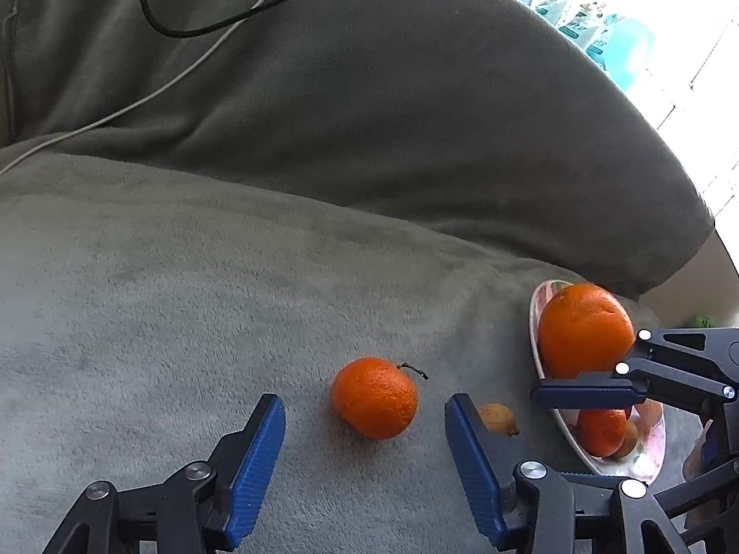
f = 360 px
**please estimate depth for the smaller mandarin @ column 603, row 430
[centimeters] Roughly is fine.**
18

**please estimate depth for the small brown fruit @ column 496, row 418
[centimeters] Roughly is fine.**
16

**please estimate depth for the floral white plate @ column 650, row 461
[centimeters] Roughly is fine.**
19

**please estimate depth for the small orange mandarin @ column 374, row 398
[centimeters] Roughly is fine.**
14

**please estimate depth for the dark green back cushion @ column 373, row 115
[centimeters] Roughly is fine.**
23

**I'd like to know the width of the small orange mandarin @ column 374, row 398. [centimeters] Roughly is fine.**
4

